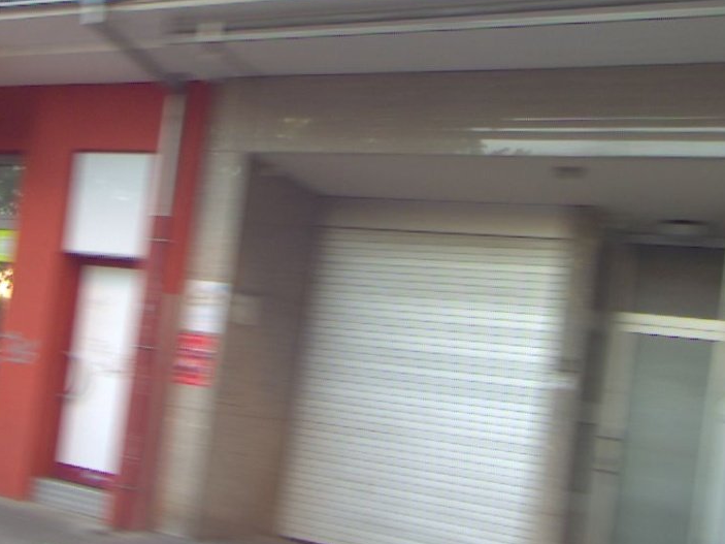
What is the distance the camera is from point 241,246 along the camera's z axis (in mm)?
8798

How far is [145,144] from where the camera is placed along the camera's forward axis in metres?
8.99

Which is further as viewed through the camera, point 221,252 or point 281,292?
point 281,292

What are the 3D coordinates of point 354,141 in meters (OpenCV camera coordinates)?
(-0.09, -1.00, 8.32)

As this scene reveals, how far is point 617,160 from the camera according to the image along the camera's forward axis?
7.51m

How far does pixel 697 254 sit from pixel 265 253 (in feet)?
12.9

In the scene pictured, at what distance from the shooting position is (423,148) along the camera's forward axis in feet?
26.5

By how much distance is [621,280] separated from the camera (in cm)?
999

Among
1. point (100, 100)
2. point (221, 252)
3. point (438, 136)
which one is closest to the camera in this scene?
point (438, 136)

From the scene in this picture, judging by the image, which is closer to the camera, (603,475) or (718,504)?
(718,504)

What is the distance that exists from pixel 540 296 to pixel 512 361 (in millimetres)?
594

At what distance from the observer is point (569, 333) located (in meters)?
8.90

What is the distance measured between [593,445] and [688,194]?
8.85 feet

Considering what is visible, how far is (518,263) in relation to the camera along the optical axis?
9.27 metres

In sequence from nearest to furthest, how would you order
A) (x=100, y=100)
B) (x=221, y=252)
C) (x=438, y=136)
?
(x=438, y=136) < (x=221, y=252) < (x=100, y=100)

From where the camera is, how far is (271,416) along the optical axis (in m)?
9.46

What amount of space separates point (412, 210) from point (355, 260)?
720 mm

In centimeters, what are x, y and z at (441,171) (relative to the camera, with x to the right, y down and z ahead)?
(61, -76, 841)

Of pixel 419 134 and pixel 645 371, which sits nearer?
pixel 419 134

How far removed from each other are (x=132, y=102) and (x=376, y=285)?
2.81m

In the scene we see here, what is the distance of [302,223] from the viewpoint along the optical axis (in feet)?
31.9

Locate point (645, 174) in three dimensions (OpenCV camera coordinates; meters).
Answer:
(2.00, -0.65, 7.73)

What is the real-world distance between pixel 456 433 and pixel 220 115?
343 centimetres
